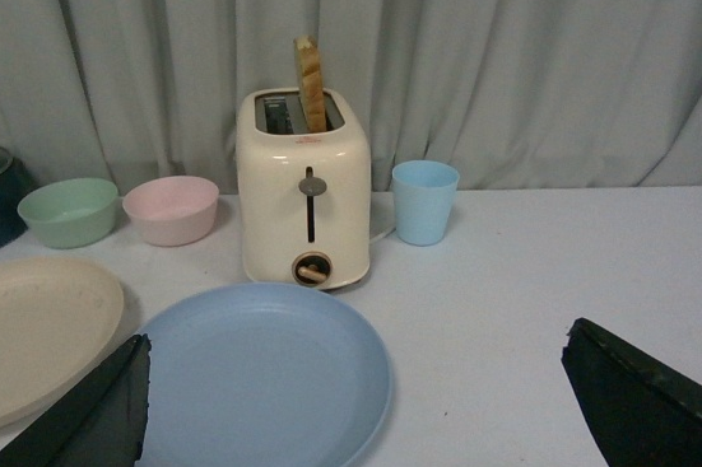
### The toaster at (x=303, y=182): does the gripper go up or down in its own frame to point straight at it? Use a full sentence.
To aim directly at the toaster at (x=303, y=182), the end effector must shift, in its own frame, down.

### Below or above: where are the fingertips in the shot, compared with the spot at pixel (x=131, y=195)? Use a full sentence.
In the shot, the fingertips are below the spot at pixel (x=131, y=195).

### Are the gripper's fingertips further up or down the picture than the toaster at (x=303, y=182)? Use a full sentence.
The gripper's fingertips are further down in the picture.

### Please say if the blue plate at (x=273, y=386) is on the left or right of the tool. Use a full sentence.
To reach the blue plate at (x=273, y=386), the hand has to go left.

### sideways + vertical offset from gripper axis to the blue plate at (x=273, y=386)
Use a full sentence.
To line the gripper up with the blue plate at (x=273, y=386) in its own frame, it should move 27 millimeters left and 257 millimeters down.

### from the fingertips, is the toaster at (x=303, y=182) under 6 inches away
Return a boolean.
false

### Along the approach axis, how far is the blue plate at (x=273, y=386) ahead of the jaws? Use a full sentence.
The axial distance from the jaws to the blue plate at (x=273, y=386) is 220 millimeters.

